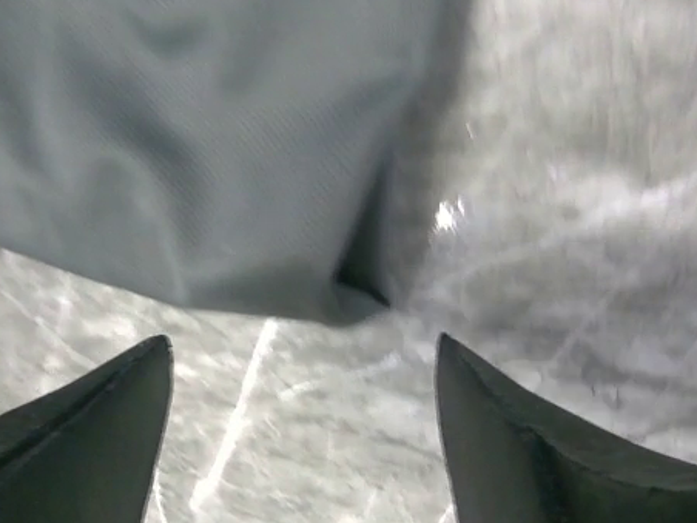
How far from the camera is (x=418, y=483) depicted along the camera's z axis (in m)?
0.187

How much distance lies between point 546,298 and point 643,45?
6.0cm

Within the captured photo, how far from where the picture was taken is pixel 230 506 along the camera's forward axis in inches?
8.85

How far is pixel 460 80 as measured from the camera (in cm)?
14.2

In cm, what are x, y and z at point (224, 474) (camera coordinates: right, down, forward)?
(-4.6, 7.8, 22.0)

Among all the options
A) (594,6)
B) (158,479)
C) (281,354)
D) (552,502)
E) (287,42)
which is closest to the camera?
(552,502)

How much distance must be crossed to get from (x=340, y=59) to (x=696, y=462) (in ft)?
0.437

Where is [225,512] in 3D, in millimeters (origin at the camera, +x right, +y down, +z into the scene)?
(-47, 96, 227)

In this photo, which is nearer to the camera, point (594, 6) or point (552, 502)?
point (552, 502)

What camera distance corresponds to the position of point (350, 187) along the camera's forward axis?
0.482 feet

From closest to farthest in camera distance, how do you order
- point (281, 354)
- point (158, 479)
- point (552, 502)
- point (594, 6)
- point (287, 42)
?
point (552, 502)
point (594, 6)
point (287, 42)
point (281, 354)
point (158, 479)

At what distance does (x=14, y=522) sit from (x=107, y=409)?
0.103ft

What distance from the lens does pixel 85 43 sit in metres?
0.174

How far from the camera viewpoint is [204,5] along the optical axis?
159 mm

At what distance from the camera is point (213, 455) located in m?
0.218

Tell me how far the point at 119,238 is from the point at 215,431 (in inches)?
3.21

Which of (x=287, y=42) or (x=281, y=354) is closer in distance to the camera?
(x=287, y=42)

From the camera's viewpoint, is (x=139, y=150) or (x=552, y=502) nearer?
(x=552, y=502)

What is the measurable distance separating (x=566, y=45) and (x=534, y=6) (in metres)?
0.011

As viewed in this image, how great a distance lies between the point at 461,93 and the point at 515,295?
5.2 cm

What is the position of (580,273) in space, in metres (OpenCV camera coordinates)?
(0.055, 0.003, 0.147)

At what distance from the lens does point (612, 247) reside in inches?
5.60

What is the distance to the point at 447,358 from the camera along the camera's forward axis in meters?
0.133
